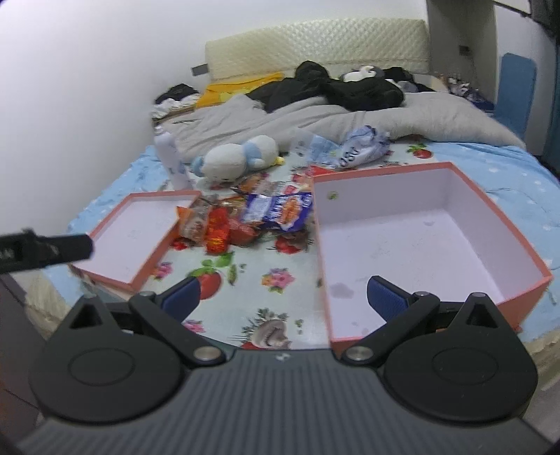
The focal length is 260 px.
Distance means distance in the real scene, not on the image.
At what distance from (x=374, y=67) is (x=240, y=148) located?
50.81 inches

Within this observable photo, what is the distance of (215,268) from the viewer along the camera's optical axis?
49.8 cm

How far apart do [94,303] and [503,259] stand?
48.3cm

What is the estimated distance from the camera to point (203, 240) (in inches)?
22.40

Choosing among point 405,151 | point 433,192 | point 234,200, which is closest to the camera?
point 433,192

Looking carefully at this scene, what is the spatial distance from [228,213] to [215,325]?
0.295 meters

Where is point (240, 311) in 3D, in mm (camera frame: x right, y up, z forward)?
(-73, -157, 408)

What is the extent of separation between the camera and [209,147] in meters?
0.902

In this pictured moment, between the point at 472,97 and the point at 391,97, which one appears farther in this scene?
the point at 472,97

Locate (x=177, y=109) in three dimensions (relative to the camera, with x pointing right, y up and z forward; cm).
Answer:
(-86.9, 87.8, 186.3)

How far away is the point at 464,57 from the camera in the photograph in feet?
4.788

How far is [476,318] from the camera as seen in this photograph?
6.8 cm

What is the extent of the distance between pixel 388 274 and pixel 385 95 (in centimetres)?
78.9

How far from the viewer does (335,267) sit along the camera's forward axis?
452mm

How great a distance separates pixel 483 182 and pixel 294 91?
0.863m

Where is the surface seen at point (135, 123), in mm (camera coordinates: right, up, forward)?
(-1169, 736, 1707)

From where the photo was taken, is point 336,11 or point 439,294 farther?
point 336,11

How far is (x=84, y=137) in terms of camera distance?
1.222 meters

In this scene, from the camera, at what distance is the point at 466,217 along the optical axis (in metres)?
0.425

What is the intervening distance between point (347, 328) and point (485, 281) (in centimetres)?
26.2

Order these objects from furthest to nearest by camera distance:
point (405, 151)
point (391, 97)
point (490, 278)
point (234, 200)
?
point (391, 97) > point (405, 151) > point (234, 200) > point (490, 278)

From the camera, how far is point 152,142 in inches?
75.10

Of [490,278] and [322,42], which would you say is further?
[322,42]
